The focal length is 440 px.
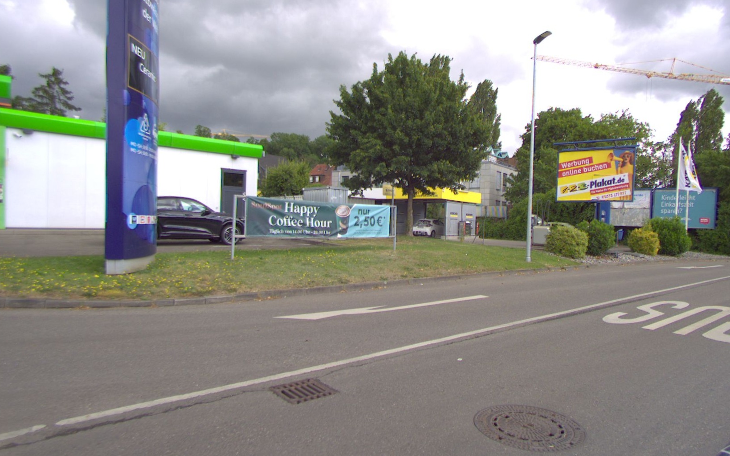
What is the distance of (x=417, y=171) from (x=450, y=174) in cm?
147

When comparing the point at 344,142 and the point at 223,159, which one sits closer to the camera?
the point at 344,142

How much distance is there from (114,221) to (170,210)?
645cm

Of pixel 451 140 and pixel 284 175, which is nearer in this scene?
pixel 451 140

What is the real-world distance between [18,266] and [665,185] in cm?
3670

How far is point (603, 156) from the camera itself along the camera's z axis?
22.2 metres

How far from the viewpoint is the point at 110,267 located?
28.7ft

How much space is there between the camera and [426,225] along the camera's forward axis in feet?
108

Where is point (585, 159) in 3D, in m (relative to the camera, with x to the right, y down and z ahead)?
(11.56, -3.45, 22.77)

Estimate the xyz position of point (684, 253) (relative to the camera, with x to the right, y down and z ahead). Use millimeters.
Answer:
(18287, 1401, 24631)

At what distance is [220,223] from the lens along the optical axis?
15.9 metres

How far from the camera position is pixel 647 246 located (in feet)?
77.0

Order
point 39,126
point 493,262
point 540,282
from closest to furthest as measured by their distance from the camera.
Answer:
point 540,282
point 493,262
point 39,126

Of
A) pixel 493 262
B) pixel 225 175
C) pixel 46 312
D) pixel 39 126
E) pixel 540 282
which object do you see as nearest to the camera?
pixel 46 312

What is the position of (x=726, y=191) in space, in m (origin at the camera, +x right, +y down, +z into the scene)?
(24.44, -2.39, 29.08)

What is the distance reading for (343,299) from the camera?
869 cm

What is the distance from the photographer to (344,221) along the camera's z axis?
13.2 metres

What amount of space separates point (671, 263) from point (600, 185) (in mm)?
4829

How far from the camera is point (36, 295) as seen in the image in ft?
23.5

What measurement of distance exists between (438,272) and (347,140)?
8.96 m

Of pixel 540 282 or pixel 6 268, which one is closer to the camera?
pixel 6 268

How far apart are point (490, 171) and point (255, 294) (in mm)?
39540

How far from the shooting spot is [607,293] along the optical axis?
10499 millimetres
